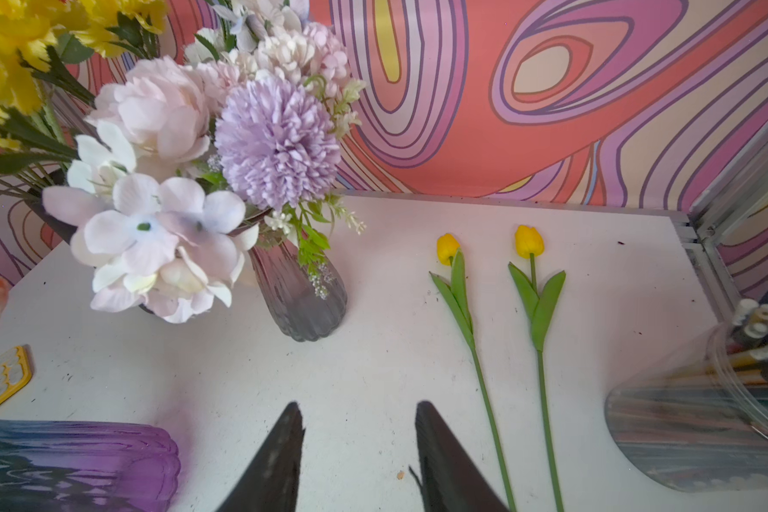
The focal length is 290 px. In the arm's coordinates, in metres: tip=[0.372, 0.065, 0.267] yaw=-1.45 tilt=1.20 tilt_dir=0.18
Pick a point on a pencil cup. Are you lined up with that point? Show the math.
Pencil cup: at (697, 428)
Going straight down, the gripper lands at: (392, 494)
Gap right in the image ≈ 0.217 m
Gap up in the image ≈ 0.026 m
Image right, in the arm's axes = (cos(yaw), sin(yaw)) = (cos(-1.45), sin(-1.45)) = (0.121, -0.993)
Image up, in the arm's axes = (-sin(yaw), cos(yaw)) = (0.993, 0.121)
Move = gap right · image right + gap up · image up = 0.217 · (0.121, -0.993) + 0.026 · (0.993, 0.121) = (0.052, -0.212) m
New position = tip + move = (0.372, 0.065) + (0.052, -0.212) = (0.424, -0.147) m
Length of the move = √(0.052² + (-0.212)²) = 0.218 m
Lined up (within 0.02 m)? 0.218 ≥ 0.02, so no
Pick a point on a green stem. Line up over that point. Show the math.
Green stem: at (542, 385)
Going straight down, the gripper lands at: (392, 494)
Gap right in the image ≈ 0.170 m
Gap up in the image ≈ 0.087 m
Image right, in the arm's axes = (cos(yaw), sin(yaw)) = (cos(-1.45), sin(-1.45)) = (0.121, -0.993)
Image up, in the arm's axes = (-sin(yaw), cos(yaw)) = (0.993, 0.121)
Move = gap right · image right + gap up · image up = 0.170 · (0.121, -0.993) + 0.087 · (0.993, 0.121) = (0.107, -0.158) m
New position = tip + move = (0.372, 0.065) + (0.107, -0.158) = (0.479, -0.093) m
Length of the move = √(0.107² + (-0.158)²) = 0.191 m
Lined up before the move (within 0.02 m)? 0.191 ≥ 0.02, so no
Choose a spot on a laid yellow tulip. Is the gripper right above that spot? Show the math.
Laid yellow tulip: at (447, 243)
Going straight down, the gripper lands at: (392, 494)
Gap right in the image ≈ 0.101 m
Gap up in the image ≈ 0.273 m
Image right, in the arm's axes = (cos(yaw), sin(yaw)) = (cos(-1.45), sin(-1.45)) = (0.121, -0.993)
Image up, in the arm's axes = (-sin(yaw), cos(yaw)) = (0.993, 0.121)
Move = gap right · image right + gap up · image up = 0.101 · (0.121, -0.993) + 0.273 · (0.993, 0.121) = (0.283, -0.067) m
New position = tip + move = (0.372, 0.065) + (0.283, -0.067) = (0.655, -0.002) m
Length of the move = √(0.283² + (-0.067)²) = 0.291 m
Lined up (within 0.02 m)? 0.291 ≥ 0.02, so no
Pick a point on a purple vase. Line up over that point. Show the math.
Purple vase: at (30, 466)
Going straight down, the gripper lands at: (392, 494)
Gap right in the image ≈ -0.265 m
Gap up in the image ≈ 0.004 m
Image right, in the arm's axes = (cos(yaw), sin(yaw)) = (cos(-1.45), sin(-1.45)) = (0.121, -0.993)
Image up, in the arm's axes = (-sin(yaw), cos(yaw)) = (0.993, 0.121)
Move = gap right · image right + gap up · image up = -0.265 · (0.121, -0.993) + 0.004 · (0.993, 0.121) = (-0.028, 0.264) m
New position = tip + move = (0.372, 0.065) + (-0.028, 0.264) = (0.344, 0.329) m
Length of the move = √((-0.028)² + 0.264²) = 0.265 m
Lined up before the move (within 0.02 m)? 0.265 ≥ 0.02, so no
